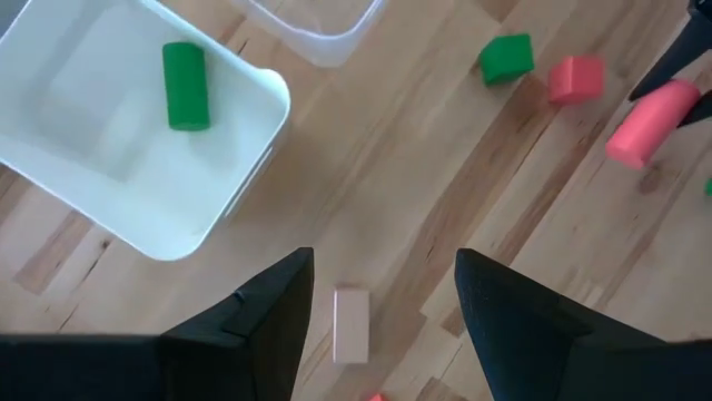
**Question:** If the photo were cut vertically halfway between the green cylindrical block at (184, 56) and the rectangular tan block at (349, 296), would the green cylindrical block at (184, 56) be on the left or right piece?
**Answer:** Left.

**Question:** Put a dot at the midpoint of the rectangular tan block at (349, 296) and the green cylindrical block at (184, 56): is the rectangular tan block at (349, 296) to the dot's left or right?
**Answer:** Right.

